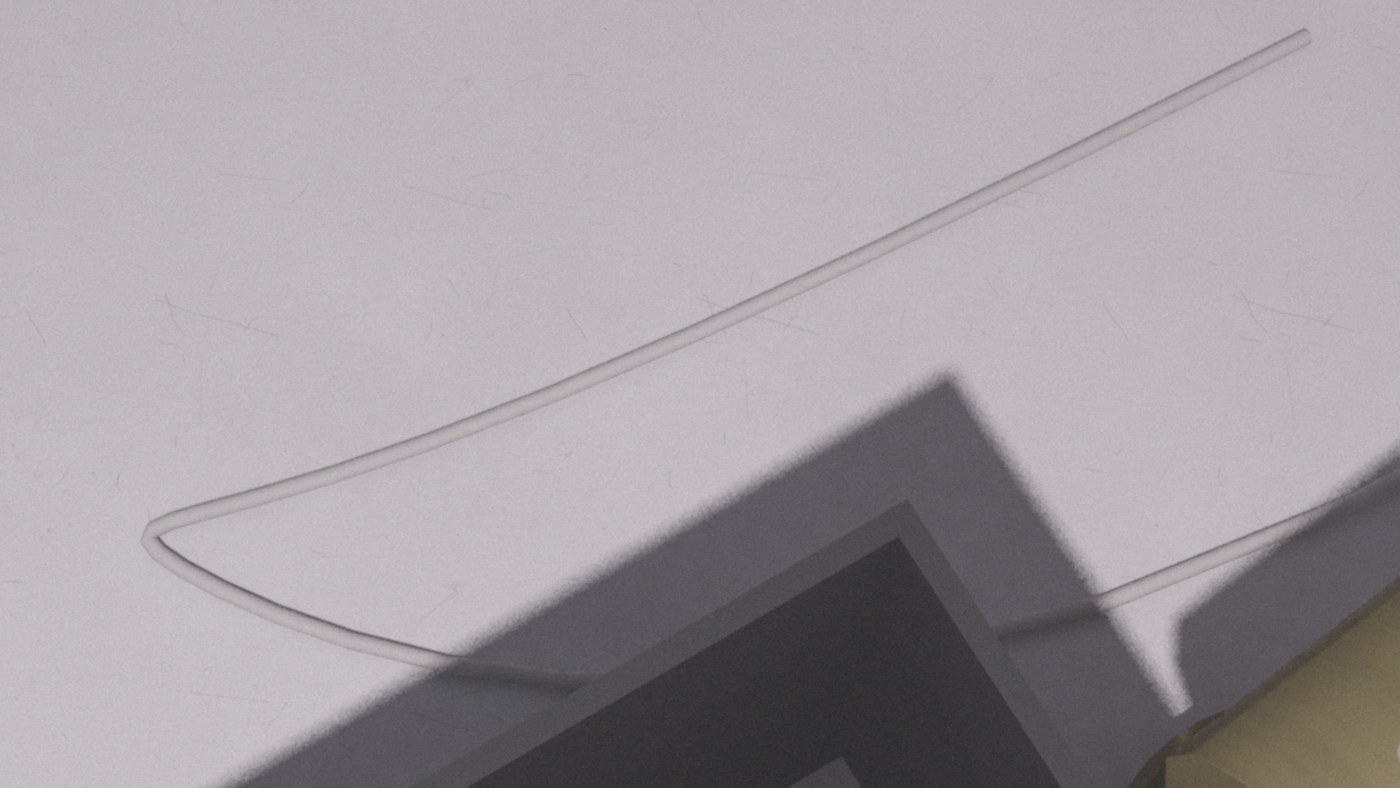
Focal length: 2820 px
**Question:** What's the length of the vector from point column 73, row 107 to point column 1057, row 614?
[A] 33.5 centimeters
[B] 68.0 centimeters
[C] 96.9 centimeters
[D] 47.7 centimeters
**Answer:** A

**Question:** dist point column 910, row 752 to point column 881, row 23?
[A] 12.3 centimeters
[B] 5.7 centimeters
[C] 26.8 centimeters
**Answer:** C

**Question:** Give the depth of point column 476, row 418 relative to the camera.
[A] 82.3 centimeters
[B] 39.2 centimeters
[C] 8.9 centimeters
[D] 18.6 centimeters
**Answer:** A

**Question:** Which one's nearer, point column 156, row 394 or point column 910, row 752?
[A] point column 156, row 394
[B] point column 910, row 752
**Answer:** B

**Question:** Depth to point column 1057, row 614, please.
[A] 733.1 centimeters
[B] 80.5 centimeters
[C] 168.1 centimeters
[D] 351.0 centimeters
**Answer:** B

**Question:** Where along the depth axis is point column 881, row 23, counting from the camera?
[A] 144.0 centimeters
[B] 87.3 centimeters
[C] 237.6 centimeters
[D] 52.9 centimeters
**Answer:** B

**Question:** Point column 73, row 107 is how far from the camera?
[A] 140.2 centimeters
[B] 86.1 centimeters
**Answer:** B

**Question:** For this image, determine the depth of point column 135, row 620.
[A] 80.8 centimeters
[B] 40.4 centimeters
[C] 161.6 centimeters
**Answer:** A

